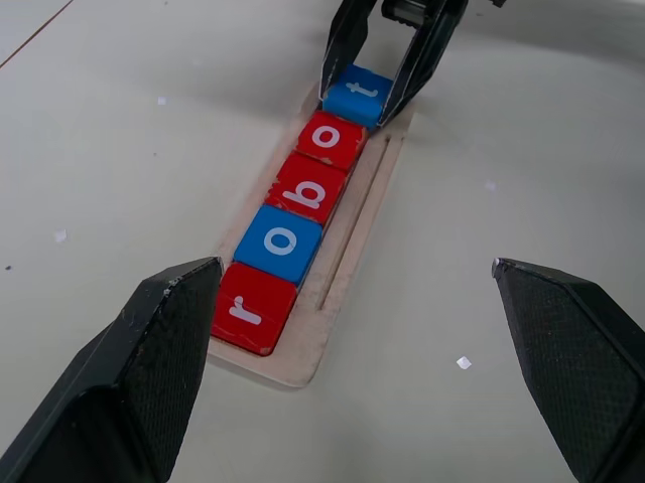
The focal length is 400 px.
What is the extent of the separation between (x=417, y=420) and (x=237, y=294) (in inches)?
3.40

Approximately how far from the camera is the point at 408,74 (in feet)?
0.67

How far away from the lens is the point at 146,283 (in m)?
0.07

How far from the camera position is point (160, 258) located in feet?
0.59

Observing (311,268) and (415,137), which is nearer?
(311,268)

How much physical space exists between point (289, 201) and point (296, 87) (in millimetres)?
86

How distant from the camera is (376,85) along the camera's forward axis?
216 mm

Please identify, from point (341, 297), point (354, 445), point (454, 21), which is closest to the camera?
point (354, 445)

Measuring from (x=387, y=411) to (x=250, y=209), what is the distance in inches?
4.23

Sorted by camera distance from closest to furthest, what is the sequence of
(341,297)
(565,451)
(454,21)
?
(565,451) < (341,297) < (454,21)

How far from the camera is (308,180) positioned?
0.630ft

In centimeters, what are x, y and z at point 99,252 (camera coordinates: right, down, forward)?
(-10.0, 0.4, 17.8)

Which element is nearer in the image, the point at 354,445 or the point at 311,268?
the point at 354,445

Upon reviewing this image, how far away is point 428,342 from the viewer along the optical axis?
0.17 meters

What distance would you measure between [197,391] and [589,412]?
2.88 inches

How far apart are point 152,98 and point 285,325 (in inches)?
6.00

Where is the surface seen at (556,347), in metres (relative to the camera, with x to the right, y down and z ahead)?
(0.045, 0.020, 0.075)

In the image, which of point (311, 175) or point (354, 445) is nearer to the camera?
point (354, 445)

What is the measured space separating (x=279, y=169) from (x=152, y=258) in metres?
0.07

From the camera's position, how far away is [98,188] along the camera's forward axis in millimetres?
193

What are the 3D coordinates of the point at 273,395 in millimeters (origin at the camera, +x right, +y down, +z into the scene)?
(-19, 60, 155)

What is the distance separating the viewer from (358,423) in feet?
0.50

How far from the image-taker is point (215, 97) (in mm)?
226
